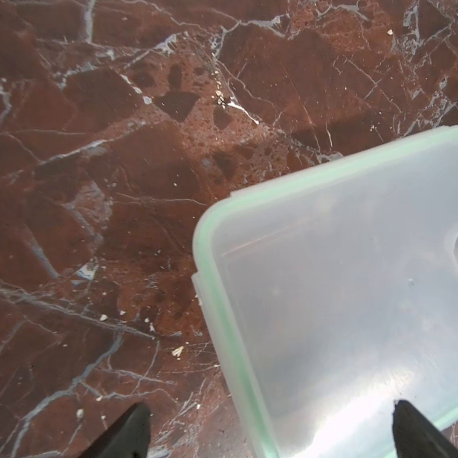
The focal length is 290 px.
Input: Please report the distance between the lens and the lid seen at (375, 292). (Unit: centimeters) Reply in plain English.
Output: Around 14.6cm.
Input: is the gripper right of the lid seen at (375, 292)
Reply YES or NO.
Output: NO
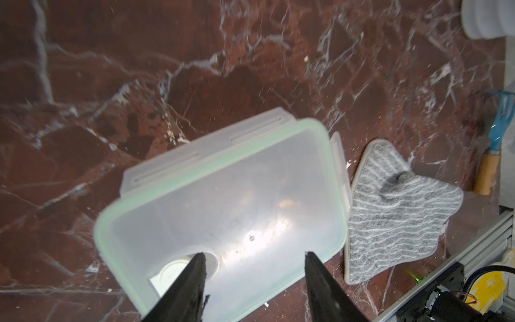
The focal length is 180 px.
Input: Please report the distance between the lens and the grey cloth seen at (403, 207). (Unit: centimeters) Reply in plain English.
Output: Around 29.3cm.
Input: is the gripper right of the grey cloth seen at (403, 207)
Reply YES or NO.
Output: NO
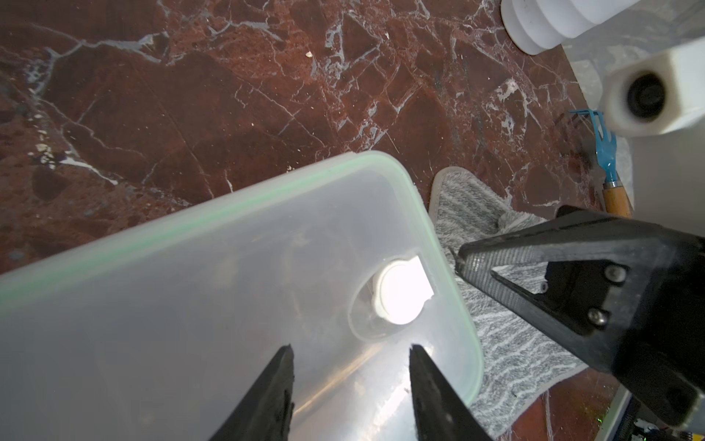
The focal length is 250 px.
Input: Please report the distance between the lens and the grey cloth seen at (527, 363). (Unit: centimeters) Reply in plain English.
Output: Around 24.2cm.
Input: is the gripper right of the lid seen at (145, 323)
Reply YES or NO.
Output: YES
